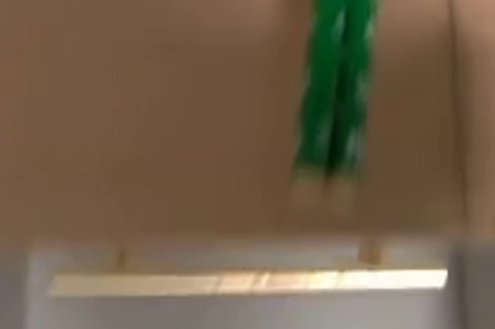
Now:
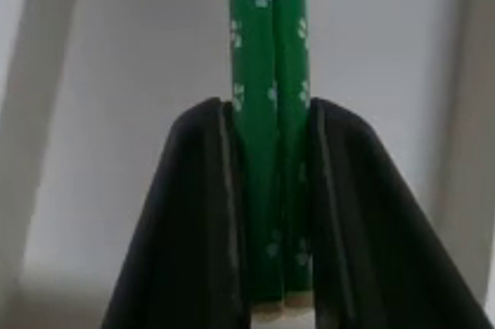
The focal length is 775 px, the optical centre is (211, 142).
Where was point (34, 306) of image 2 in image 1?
out of view
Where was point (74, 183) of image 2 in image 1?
out of view
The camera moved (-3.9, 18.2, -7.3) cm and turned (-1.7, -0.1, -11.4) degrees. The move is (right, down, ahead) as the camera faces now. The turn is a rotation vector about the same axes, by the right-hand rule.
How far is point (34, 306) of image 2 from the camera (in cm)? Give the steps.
Match in image 1: out of view, so can't triangulate
Depth by eye ≈ 60.6 cm
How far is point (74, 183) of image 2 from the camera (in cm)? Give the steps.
Match in image 1: out of view, so can't triangulate
Depth by eye ≈ 62.3 cm
